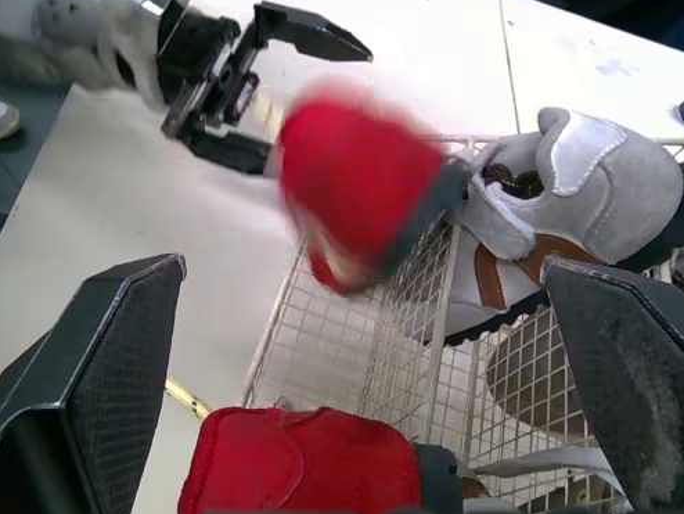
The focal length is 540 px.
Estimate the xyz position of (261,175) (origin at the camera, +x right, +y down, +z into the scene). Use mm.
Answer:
(-43, -44, 291)

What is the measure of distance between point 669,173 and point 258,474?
16.8 centimetres

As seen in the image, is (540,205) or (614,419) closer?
(614,419)

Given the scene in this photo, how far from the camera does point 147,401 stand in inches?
3.27

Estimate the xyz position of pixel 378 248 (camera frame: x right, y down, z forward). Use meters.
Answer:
(0.013, -0.003, 0.183)

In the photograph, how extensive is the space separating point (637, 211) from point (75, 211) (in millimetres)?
298

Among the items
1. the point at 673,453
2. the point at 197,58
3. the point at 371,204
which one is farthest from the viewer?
the point at 197,58

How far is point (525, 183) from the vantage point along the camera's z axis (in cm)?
22.3

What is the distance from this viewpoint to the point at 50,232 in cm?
31.5

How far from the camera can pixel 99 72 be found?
0.989 ft

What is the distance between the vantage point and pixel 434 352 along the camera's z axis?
0.199 m

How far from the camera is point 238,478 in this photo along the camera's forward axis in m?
0.130

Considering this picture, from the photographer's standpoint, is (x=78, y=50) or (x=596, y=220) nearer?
(x=596, y=220)

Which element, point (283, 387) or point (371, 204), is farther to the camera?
point (283, 387)

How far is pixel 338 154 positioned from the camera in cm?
18.4

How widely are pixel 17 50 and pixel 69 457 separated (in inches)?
12.40

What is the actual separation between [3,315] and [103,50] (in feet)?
0.497

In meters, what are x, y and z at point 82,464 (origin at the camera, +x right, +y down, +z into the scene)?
(-0.030, 0.024, 0.063)

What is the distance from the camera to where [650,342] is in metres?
0.073

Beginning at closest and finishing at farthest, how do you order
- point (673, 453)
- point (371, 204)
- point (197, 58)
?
point (673, 453) < point (371, 204) < point (197, 58)

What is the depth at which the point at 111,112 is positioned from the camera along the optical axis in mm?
368

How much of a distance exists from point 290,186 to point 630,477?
144 mm

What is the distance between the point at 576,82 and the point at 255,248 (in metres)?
0.394
